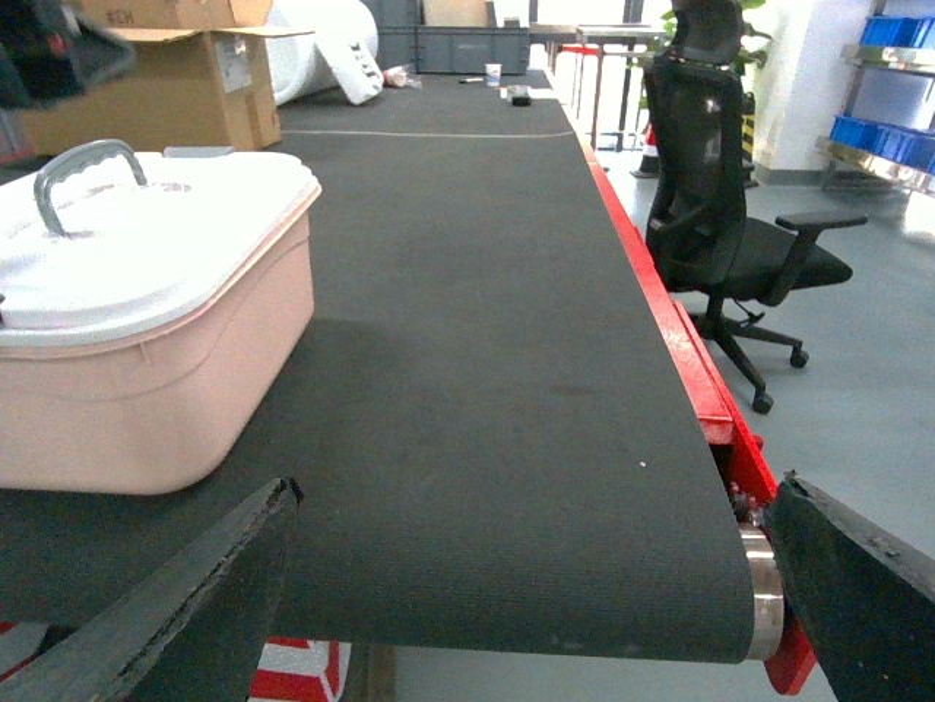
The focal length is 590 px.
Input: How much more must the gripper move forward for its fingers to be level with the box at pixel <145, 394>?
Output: About 0.203 metres along the axis.
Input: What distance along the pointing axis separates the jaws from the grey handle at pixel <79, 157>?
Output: Around 0.333 metres to go.
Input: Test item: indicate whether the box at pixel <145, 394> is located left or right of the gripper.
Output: Confirmed: left.
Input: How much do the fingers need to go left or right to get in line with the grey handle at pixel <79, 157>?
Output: Something like 0.284 metres to the left.
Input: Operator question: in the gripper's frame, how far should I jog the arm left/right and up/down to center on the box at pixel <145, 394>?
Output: It's 0.203 metres to the left and 0.113 metres down in the gripper's frame.
